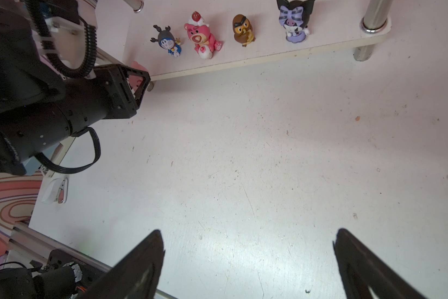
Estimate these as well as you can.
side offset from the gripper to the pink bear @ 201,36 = 0.078 m left.
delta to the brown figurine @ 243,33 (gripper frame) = 0.010 m left; 0.094 m up; 0.261 m forward.
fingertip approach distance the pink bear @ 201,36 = 0.271 m.
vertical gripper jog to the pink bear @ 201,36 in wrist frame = 0.089 m up.
